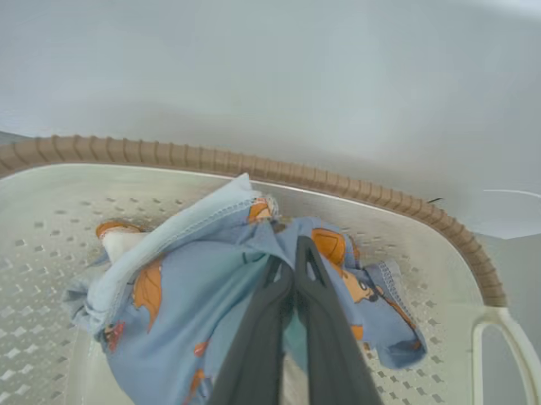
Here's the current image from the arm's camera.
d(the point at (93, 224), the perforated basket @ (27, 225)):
0.030 m
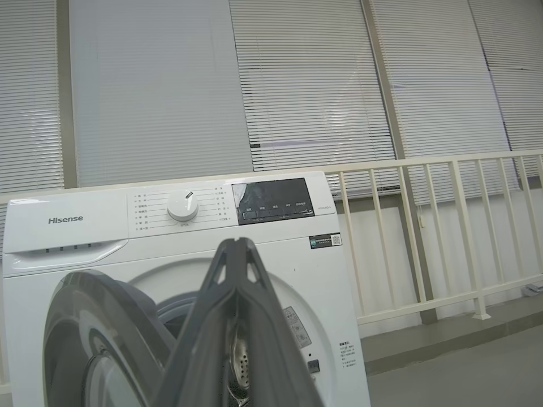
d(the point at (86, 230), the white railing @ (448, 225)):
1.757 m
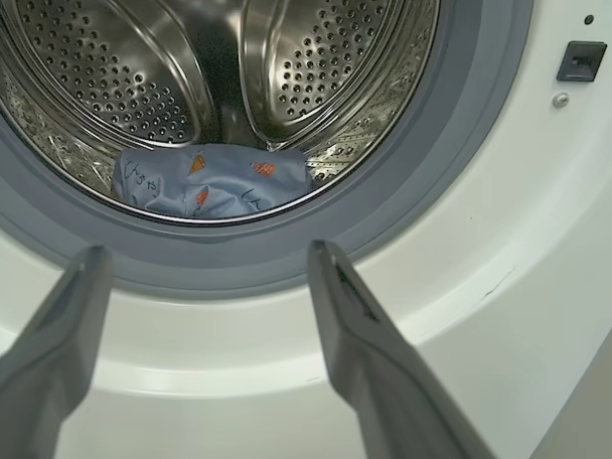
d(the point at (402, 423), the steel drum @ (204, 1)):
0.514 m
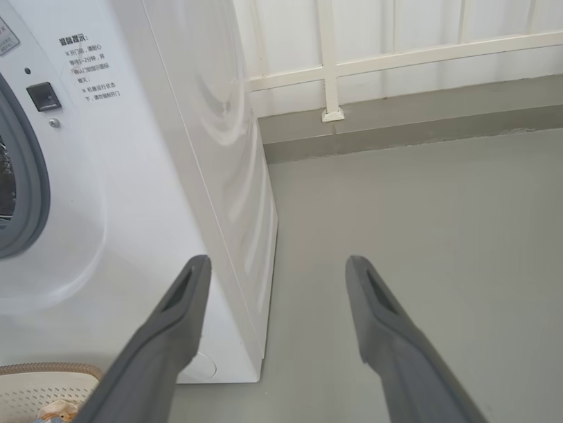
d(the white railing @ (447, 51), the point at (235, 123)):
0.761 m
